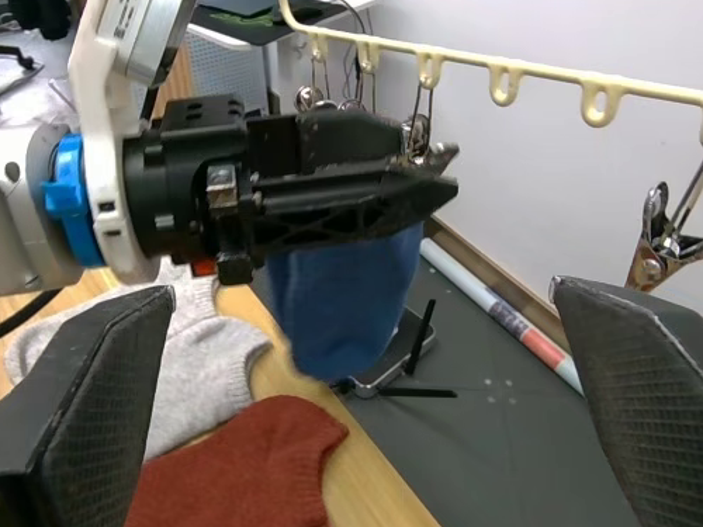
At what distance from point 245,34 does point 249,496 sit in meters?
0.884

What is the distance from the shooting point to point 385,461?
370 mm

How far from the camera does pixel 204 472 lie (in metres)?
0.351

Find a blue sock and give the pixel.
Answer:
[346,293]

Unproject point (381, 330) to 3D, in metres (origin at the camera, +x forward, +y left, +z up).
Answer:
(0.311, -0.017, -0.037)

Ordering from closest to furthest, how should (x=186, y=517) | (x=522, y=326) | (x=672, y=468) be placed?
(x=672, y=468), (x=186, y=517), (x=522, y=326)

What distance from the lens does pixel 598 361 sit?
94 mm

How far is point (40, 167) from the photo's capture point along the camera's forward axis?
0.175 m

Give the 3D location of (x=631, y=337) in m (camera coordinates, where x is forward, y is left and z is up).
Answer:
(0.083, -0.041, -0.011)

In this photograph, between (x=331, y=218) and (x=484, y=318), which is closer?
(x=331, y=218)

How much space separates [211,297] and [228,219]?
30.0 centimetres

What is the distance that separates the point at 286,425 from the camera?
376 millimetres

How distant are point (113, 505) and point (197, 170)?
0.401ft

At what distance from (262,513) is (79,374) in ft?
0.989

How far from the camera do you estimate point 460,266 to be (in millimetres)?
1320

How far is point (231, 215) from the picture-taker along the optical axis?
176mm

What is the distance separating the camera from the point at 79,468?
6.4 cm

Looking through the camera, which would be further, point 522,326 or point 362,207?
point 522,326
